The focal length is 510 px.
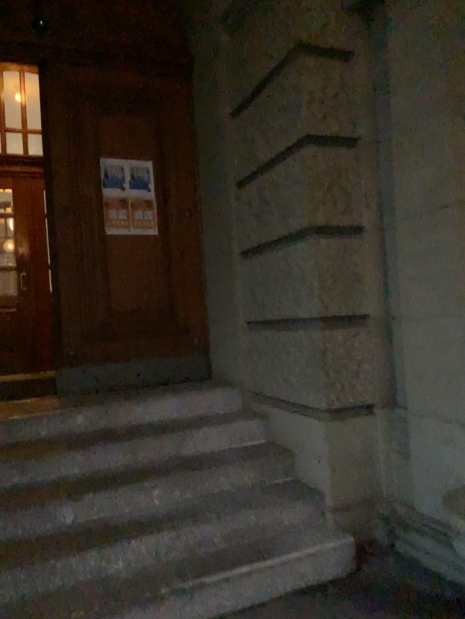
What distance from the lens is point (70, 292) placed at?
3.93m

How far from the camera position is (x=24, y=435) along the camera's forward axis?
308 cm

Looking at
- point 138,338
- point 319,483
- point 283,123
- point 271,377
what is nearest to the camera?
point 319,483

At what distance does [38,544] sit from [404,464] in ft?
6.28

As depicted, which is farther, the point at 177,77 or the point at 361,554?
the point at 177,77

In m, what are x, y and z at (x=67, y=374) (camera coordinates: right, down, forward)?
(-1.23, 0.54, 3.87)

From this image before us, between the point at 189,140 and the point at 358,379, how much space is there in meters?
2.53

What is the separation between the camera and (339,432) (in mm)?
2877

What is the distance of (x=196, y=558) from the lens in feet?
7.98

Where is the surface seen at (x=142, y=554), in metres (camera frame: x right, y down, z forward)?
(-0.42, 1.18, 2.42)

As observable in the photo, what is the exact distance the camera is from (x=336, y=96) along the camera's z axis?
293 cm

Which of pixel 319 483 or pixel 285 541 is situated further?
pixel 319 483

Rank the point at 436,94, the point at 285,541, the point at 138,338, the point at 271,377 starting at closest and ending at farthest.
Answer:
the point at 436,94
the point at 285,541
the point at 271,377
the point at 138,338

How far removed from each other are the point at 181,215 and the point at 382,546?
9.31ft

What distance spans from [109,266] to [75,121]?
1158 millimetres

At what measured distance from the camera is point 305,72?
2.96 m

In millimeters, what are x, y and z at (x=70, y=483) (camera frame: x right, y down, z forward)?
(-870, 977, 2770)

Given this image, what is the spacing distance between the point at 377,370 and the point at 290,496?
870 millimetres

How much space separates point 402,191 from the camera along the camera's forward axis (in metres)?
2.64

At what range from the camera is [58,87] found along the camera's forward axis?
3.95 m

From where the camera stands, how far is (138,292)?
4.14 m

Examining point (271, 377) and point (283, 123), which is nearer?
point (283, 123)

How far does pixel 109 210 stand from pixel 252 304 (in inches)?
56.3
